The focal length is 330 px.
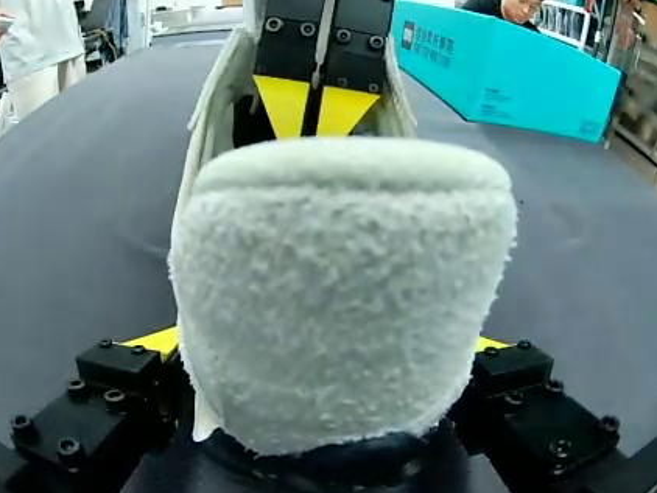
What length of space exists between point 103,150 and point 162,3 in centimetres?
430.6

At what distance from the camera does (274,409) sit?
0.054 m

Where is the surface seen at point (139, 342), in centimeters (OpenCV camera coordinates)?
(-5.6, 3.0, 8.3)

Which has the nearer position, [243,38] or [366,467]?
[366,467]

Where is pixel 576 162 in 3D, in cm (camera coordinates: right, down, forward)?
(32.6, -9.8, 32.6)

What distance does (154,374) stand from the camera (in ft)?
0.232

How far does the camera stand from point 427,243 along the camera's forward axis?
4.5cm

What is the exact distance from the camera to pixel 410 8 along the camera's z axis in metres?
0.473

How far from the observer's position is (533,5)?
2.898 ft

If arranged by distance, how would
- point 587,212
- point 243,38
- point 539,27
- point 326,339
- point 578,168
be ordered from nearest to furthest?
point 326,339 < point 243,38 < point 587,212 < point 578,168 < point 539,27

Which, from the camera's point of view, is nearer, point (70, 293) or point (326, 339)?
point (326, 339)

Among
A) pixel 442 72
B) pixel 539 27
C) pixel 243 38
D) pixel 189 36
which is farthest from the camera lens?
pixel 539 27

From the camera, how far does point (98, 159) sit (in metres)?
0.236

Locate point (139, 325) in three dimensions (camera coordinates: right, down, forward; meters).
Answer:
(-0.088, 0.040, 0.133)

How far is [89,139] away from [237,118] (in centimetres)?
26.0

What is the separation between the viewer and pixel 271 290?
0.047 m

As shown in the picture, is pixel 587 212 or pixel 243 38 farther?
pixel 587 212

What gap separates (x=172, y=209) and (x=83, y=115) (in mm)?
285

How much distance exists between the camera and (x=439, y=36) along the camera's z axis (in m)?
0.397

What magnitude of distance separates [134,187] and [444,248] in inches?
9.20

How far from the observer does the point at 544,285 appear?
17.3 centimetres

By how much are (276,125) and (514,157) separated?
0.985 feet

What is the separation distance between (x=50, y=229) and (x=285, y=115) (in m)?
0.192
